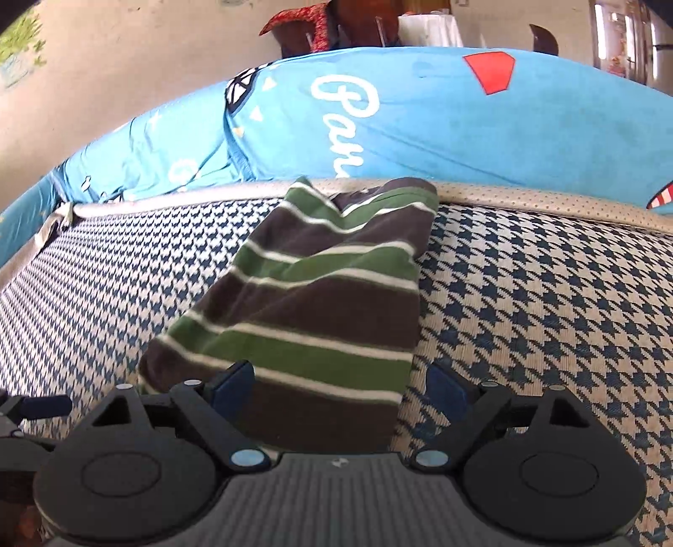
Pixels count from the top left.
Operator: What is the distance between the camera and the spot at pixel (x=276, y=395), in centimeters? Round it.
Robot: 18 cm
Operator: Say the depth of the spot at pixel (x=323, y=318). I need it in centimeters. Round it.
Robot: 20 cm
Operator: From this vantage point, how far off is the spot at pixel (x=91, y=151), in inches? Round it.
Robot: 21 in
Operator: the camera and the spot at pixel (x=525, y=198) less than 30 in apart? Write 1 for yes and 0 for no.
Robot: 1
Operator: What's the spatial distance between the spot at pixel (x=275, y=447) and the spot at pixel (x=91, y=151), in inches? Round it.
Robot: 31 in
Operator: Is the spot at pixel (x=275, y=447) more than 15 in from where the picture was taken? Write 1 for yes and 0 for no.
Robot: 0
